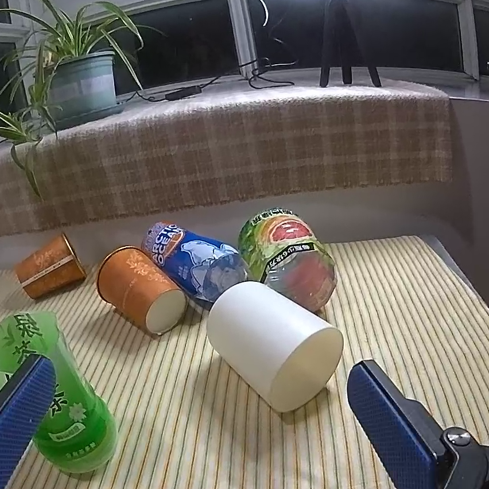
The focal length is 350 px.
Prompt: To put the white cup where the green tea bottle is, should it go right or left in the photo?
Response: left

Prompt: Considering only width, is the white cup narrow enough to pass between fingers opened to 200 mm? (yes/no)
Response: yes

Prompt: In screen terms, is the white cup up or down from the green tea bottle?
Response: up

